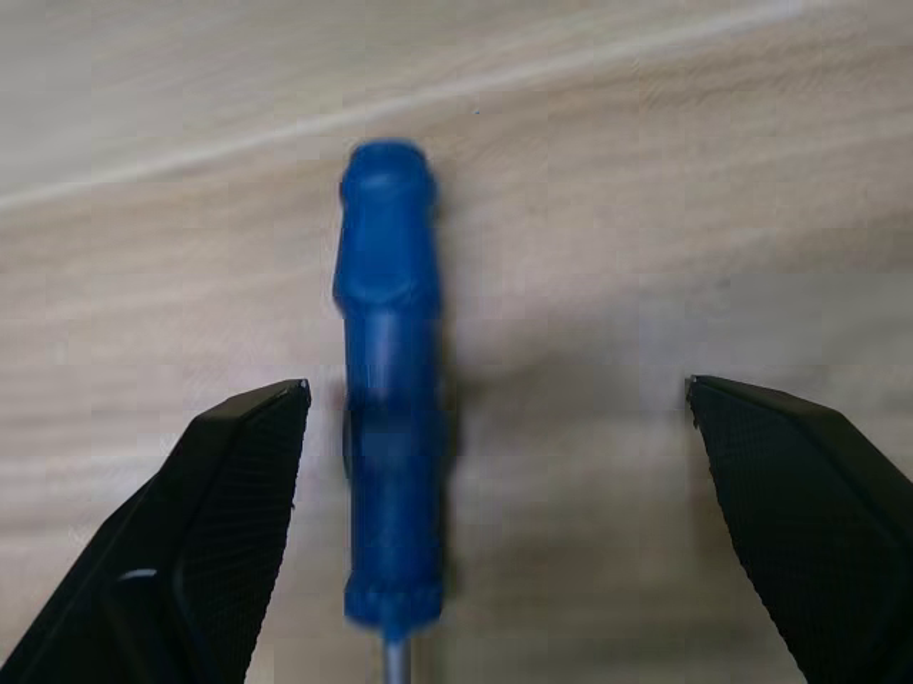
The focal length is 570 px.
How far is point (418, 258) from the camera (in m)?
0.109
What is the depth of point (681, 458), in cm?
10.9
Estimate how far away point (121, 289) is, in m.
0.144
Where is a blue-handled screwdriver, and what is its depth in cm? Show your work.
Location: (388, 277)
Opposite edges: (347, 413), (441, 410)
Size in the image = sqrt((441 - 347)^2 + (413 - 410)^2) = 94 px
Real size: about 1.8 cm
Depth = focal length * real size / size in the image = 570 * 1.8 / 94 = 10.9 cm
